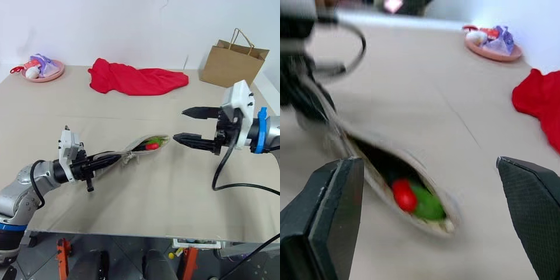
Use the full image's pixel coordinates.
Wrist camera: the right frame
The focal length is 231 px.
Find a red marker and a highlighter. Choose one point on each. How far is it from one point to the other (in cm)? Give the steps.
Red marker: at (403, 195), depth: about 23.8 cm
Highlighter: at (426, 206), depth: about 23.6 cm
Gap in the image plane: about 2.6 cm
Depth gap = 23.8 - 23.6 = 0.2 cm
Straight-line distance = sqrt(gap in the image plane^2 + depth gap^2) = sqrt(2.6^2 + 0.2^2) = 2.6 cm
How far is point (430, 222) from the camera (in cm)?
23.3
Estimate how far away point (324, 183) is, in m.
0.071
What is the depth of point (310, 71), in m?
0.253
